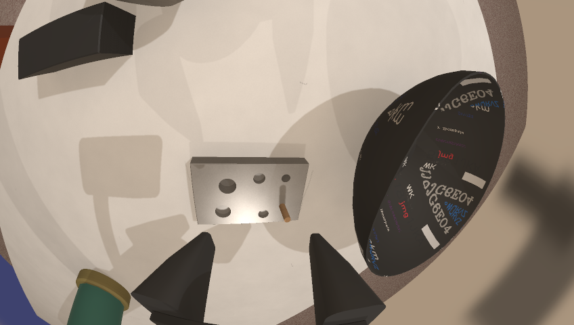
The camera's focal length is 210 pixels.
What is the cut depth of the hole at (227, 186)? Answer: 0.4 inches
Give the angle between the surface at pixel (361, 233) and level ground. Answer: 82 deg
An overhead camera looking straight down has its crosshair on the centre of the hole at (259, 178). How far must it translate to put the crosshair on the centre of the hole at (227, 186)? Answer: 1.0 inches
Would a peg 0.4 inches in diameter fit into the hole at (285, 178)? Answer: Nope
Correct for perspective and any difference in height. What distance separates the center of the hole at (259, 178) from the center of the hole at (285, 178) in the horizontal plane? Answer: 0.8 inches
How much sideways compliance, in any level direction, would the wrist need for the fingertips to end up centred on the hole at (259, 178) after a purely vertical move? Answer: 0.8 inches
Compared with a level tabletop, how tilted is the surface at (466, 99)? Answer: 63 deg
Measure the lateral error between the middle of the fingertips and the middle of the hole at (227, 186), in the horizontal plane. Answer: 0.8 inches
